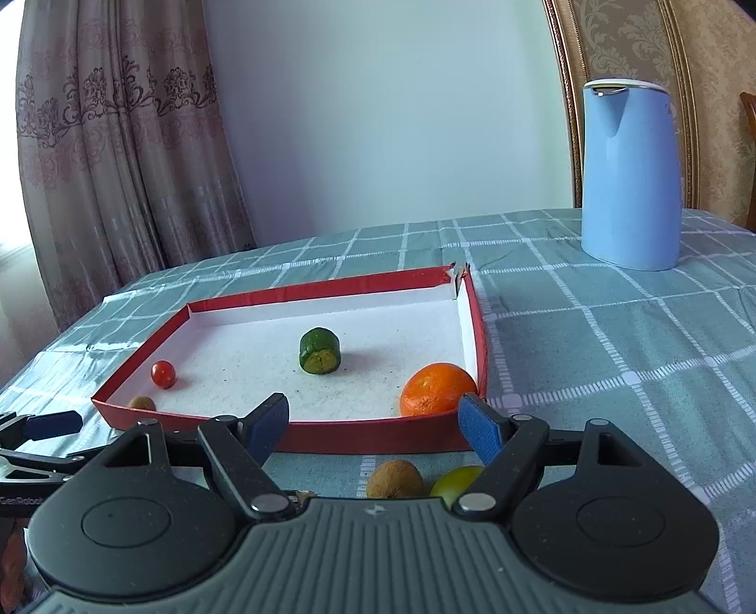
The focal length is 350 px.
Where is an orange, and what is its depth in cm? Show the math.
Pixel: (437, 387)
Edges: (401, 394), (474, 381)
Size in the image = √((474 − 401)² + (394 − 381)²) = 74 px
True size ≈ 4.2 cm
Distance = focal length × true size ÷ size in the image = 350 × 4.2 ÷ 74 = 19.9 cm
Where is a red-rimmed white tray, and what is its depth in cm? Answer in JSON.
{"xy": [232, 350], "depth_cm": 33.4}
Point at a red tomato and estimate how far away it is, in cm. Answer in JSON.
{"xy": [164, 374], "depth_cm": 28.7}
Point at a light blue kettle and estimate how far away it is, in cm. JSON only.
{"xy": [631, 169], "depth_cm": 30.1}
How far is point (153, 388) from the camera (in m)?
0.298
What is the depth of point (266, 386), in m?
0.275
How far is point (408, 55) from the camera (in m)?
0.875
